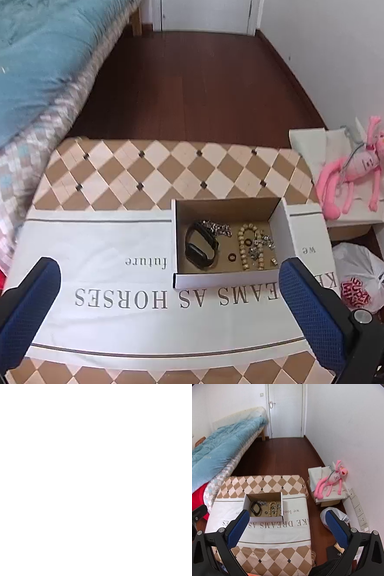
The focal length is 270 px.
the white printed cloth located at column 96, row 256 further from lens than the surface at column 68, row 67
no

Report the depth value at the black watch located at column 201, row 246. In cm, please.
43.8 centimeters

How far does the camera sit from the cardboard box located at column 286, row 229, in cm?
39.7 centimeters

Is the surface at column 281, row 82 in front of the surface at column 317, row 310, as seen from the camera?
no

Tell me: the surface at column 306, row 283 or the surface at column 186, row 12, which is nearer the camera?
the surface at column 306, row 283

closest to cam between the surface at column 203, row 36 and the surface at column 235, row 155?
the surface at column 235, row 155

